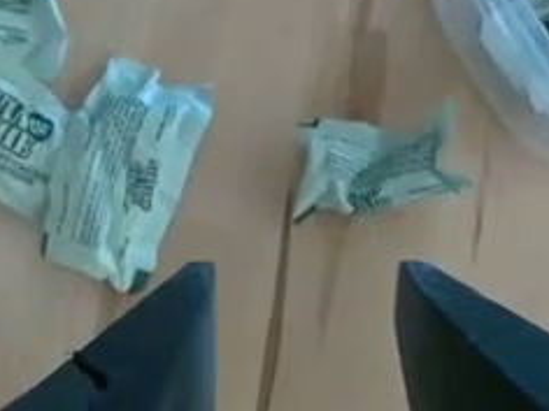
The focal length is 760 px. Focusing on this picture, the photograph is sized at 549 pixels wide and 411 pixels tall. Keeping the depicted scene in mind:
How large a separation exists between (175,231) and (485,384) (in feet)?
0.411

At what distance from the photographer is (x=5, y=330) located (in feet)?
0.598

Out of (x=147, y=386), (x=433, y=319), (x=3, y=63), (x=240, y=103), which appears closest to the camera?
(x=147, y=386)

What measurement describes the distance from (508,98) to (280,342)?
92 mm

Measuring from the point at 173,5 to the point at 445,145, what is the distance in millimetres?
85

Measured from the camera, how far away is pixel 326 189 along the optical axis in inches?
7.75

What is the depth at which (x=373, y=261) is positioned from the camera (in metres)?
0.207

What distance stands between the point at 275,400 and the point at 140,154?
2.81 inches

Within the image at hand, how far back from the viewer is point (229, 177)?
20.0 cm

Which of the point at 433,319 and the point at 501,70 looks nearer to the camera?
the point at 433,319

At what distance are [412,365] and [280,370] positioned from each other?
101 mm

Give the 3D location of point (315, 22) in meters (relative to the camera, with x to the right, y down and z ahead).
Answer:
(0.011, -0.052, 0.212)

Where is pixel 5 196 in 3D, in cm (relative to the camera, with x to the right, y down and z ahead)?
(-6.6, -0.2, 18.2)

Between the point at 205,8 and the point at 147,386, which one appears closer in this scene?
the point at 147,386

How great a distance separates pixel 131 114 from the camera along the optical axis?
7.31 inches

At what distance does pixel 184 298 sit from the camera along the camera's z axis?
0.090 metres

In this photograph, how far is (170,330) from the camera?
81 mm

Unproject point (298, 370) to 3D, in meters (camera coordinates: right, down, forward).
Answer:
(0.006, 0.043, 0.198)

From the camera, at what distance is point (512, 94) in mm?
209

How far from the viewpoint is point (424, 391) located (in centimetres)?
9.7

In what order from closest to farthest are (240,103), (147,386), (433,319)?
(147,386), (433,319), (240,103)

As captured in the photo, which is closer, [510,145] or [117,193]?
[117,193]
